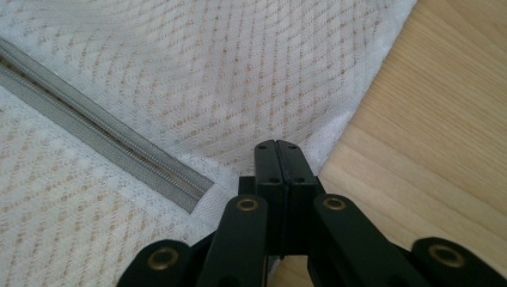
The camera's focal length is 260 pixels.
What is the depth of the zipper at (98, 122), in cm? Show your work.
Physical size ≈ 1.7 cm
Edges: (85, 142), (106, 111)
Size in pixels = √((106 - 85)² + (142 - 111)²) = 37 px
Distance from the camera = focal length × physical size / size in pixels = 260 × 1.7 / 37 = 11.9 cm
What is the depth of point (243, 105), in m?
0.134
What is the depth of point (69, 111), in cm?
12.3
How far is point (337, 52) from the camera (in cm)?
15.8
